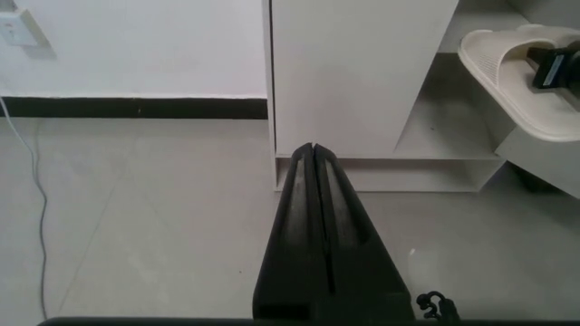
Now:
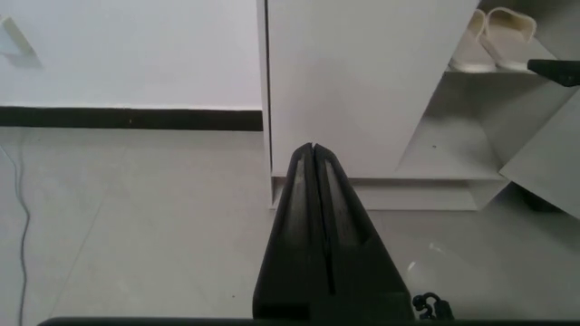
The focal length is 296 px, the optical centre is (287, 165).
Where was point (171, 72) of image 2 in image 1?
[179, 62]
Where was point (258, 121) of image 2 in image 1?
[263, 110]
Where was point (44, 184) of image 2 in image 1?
[60, 170]
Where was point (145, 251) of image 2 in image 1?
[156, 231]
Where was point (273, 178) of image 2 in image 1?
[277, 160]
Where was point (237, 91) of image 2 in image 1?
[242, 79]
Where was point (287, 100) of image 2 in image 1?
[289, 79]
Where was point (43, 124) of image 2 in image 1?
[56, 115]
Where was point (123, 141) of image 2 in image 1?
[133, 130]
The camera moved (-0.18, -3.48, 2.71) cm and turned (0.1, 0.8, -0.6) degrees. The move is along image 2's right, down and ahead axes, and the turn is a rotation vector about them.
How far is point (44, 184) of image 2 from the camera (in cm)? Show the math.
In image 1: (60, 170)
Lens distortion: small
With the camera's turn undone = (60, 170) rotated by (-0.1, -0.8, 0.6) degrees = (53, 168)
Parallax in y = 168 - 184 = -16 px
Pixels from centre = 168 - 165 = 3 px
Depth = (focal length * move down - pixels from centre * move ahead) / parallax = (296 * (-3.48) - 3 * 2.71) / (-16) = (-1030.08 - 8.13) / (-16) = -1038.21 / (-16) = 64.9 cm
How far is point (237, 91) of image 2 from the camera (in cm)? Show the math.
In image 1: (242, 79)
Lens distortion: small
With the camera's turn undone = (242, 79) rotated by (-0.1, -0.8, 0.6) degrees = (239, 79)
Parallax in y = 79 - 91 = -12 px
Pixels from centre = 79 - 165 = -86 px
Depth = (focal length * move down - pixels from centre * move ahead) / parallax = (296 * (-3.48) - (-86) * 2.71) / (-12) = (-1030.08 - (-233.06)) / (-12) = -797.02 / (-12) = 66.4 cm
